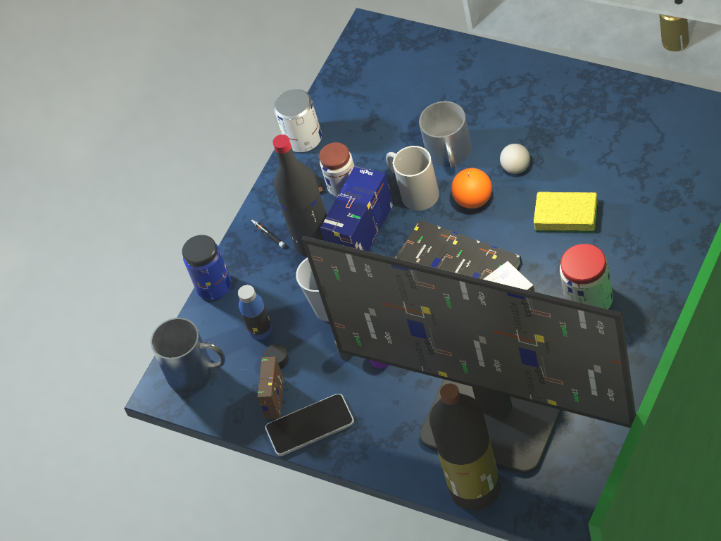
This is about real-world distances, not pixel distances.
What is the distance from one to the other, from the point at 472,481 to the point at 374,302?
337 mm

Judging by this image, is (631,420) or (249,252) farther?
(249,252)

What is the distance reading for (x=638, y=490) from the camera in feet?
11.566

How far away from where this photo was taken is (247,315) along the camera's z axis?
3.808 m

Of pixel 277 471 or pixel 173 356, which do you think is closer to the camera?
pixel 173 356

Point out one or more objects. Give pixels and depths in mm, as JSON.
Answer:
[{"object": "mug", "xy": [415, 177], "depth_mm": 3894}, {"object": "bottle", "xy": [465, 449], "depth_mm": 3426}]

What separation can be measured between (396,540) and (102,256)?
3.621 feet

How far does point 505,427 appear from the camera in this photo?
3.659 m

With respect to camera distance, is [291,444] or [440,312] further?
[291,444]

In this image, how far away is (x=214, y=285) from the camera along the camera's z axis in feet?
12.797

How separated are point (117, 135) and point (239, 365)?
164.7 cm

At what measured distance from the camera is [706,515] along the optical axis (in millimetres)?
4079

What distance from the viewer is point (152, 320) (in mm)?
5004

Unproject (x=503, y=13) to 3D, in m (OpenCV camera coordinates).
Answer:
(0.361, -0.647, 5.350)

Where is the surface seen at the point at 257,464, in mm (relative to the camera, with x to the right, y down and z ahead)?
(-229, 432, 4723)

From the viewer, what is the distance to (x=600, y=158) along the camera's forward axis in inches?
156.35

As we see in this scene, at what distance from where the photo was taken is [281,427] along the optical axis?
12.278 ft

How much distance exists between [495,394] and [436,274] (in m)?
0.354
